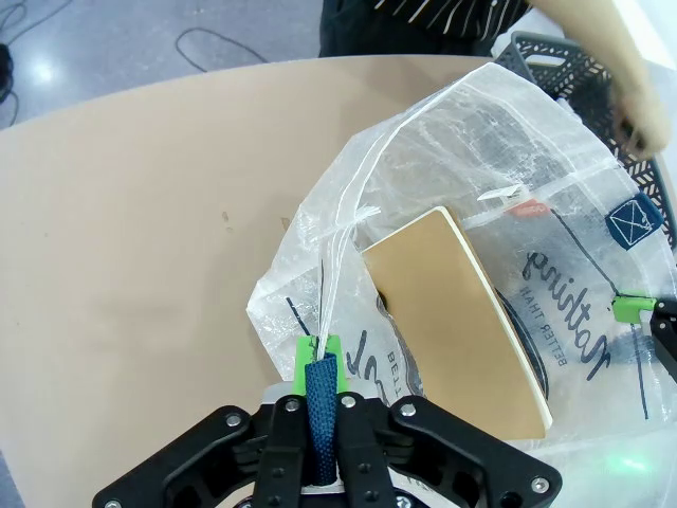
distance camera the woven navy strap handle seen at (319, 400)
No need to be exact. 11 cm
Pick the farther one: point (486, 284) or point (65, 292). Point (65, 292)
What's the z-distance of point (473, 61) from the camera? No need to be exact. 48 cm
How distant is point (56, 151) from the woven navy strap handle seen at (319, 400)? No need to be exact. 40 cm
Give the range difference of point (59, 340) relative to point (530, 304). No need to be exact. 7 cm
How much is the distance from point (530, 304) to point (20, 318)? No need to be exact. 45 cm
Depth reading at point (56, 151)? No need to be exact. 32 cm
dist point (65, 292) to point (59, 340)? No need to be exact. 5 cm
